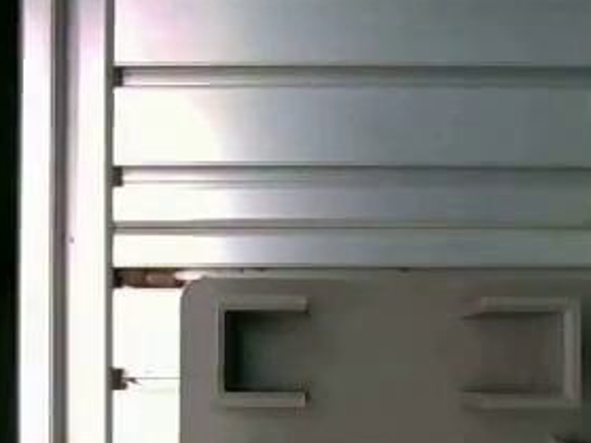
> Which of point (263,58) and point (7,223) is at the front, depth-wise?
point (263,58)
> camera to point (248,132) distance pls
34.0 centimeters
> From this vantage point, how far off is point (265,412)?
31.6 centimeters
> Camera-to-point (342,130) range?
34.0 centimeters
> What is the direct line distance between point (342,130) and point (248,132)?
3.7 centimeters
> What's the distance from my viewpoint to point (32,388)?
32.1 centimeters
